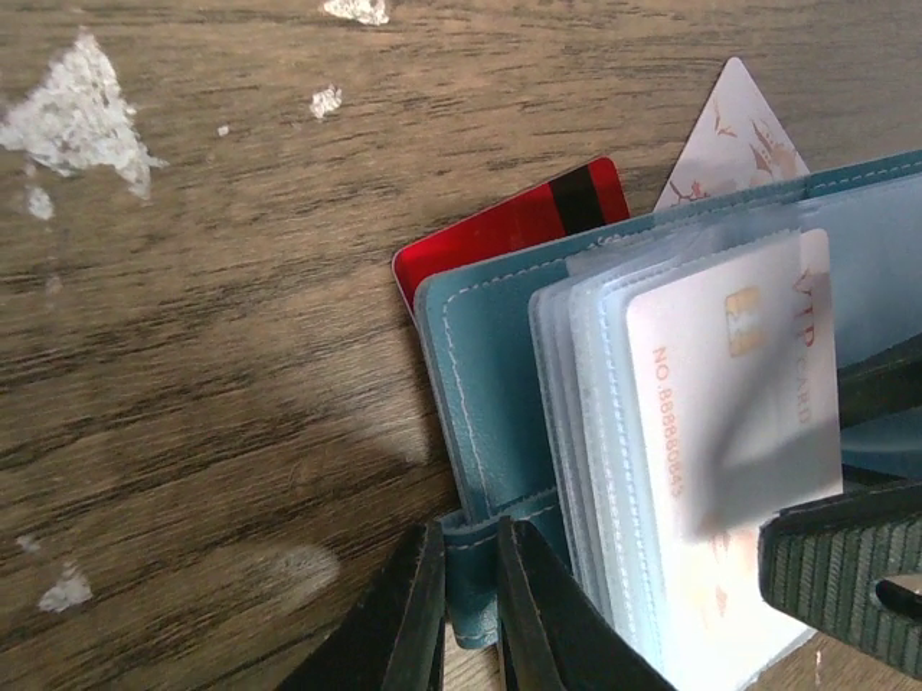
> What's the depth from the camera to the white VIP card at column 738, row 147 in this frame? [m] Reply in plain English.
Looks like 0.134 meters.
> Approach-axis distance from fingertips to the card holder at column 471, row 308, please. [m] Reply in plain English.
The card holder at column 471, row 308 is 0.012 meters ahead.
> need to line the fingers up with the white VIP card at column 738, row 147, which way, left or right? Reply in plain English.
right
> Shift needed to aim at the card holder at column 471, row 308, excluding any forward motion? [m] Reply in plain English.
It needs 0.000 meters right and 0.040 meters up.
